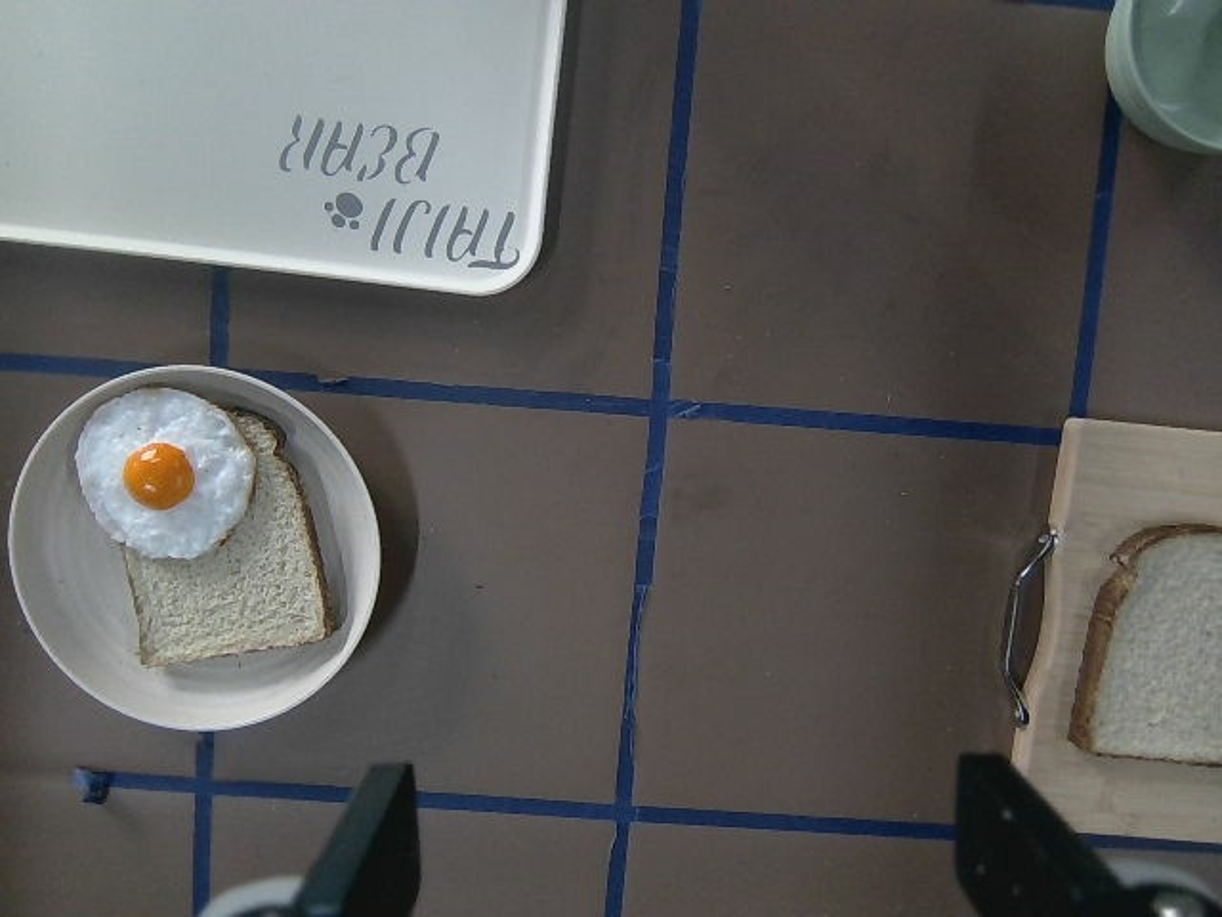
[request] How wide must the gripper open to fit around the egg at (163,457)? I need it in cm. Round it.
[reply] Approx. 9 cm.
